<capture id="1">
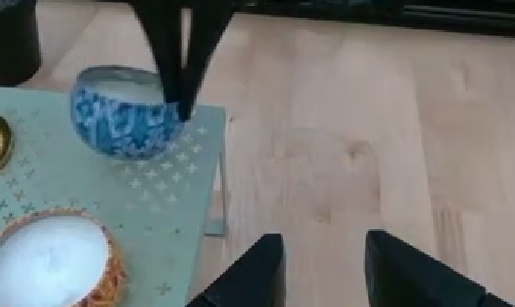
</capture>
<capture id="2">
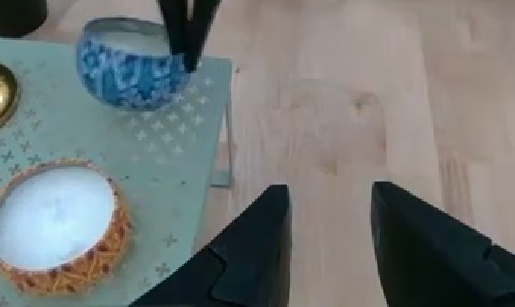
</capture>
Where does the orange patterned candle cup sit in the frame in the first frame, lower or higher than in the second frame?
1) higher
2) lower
2
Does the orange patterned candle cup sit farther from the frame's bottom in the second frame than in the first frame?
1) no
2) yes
2
